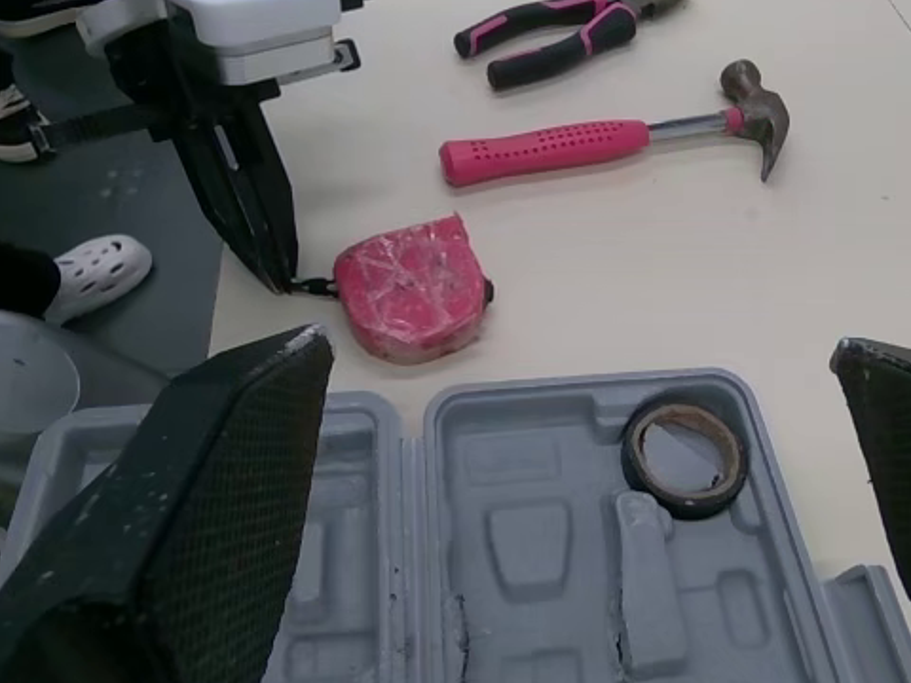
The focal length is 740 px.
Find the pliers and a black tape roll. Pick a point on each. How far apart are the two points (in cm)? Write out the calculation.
Pliers: pixel (610, 12), depth ≈ 41.1 cm
Black tape roll: pixel (686, 505), depth ≈ 24.9 cm
Gap in the image plane ≈ 23.1 cm
Depth gap = 41.1 − 24.9 = 16.2 cm
Straight-line distance = √(gap in the image plane² + depth gap²) = √(23.1² + 16.2²) = 28.2 cm
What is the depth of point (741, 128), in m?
0.369
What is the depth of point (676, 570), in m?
0.241
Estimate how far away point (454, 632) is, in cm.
22.3
